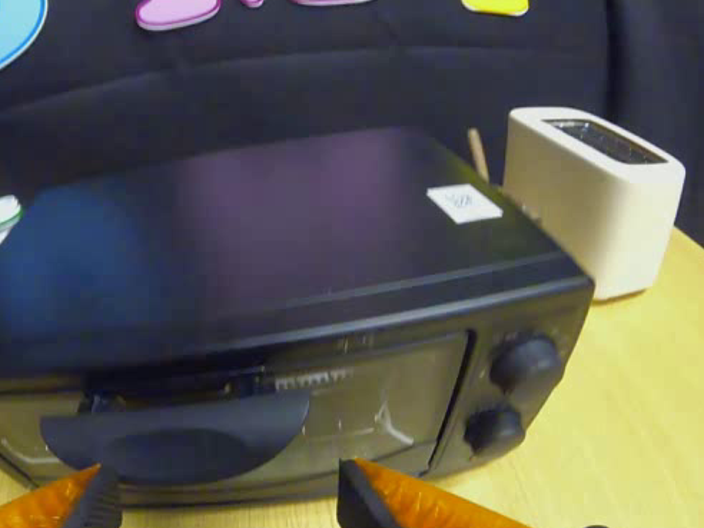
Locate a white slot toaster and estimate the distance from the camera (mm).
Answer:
[595,192], 419 mm

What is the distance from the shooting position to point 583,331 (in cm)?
41.1

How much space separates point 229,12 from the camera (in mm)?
599

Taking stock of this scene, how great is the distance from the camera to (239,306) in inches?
6.98

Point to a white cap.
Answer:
[0,215]

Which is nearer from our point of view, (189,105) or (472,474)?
(472,474)

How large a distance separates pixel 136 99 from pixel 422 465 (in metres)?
0.667

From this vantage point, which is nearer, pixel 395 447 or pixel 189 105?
pixel 395 447

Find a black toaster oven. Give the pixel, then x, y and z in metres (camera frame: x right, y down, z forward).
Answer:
[245,308], at (-0.041, 0.020, 0.176)

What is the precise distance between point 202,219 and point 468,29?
760mm

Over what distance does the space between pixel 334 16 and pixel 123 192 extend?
0.563 metres

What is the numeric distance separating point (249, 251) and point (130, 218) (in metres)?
0.094

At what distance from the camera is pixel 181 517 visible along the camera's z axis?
24.9 cm

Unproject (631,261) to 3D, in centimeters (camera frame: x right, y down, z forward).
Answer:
(29.8, -0.7, 42.8)

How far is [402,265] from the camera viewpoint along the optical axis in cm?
19.9

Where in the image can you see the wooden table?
(674, 434)

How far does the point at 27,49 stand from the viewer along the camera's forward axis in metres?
0.501

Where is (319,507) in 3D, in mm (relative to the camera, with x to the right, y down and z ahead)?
(-11, 178, 264)

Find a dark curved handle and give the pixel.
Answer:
[178, 431]

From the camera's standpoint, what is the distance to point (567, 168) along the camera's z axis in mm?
453

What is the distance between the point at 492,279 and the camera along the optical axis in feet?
0.617

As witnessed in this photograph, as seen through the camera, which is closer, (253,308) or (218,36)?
(253,308)
